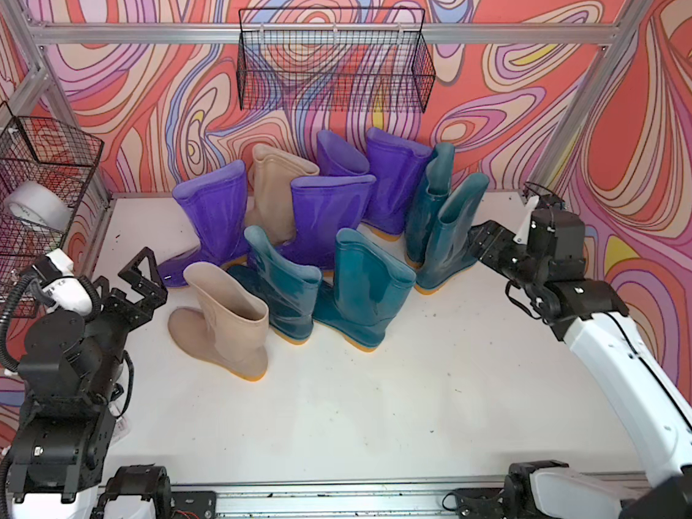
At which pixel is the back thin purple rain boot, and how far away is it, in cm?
(336, 155), 98.2 cm
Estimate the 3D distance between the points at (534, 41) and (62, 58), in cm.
100.9
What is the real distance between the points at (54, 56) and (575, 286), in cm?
105.3
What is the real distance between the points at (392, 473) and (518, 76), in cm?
87.5
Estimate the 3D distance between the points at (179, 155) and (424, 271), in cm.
67.7
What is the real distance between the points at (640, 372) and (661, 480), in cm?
10.6
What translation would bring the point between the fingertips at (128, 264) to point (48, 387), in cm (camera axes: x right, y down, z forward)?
-0.1, 10.7, -20.4
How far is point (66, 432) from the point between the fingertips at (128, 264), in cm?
25.0
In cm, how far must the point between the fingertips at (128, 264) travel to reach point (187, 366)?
36.1
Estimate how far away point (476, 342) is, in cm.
95.1
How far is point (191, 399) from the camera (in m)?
0.911
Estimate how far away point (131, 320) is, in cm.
57.0
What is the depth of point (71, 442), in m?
0.437
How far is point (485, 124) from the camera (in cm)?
111.6
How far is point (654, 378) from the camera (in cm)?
46.5
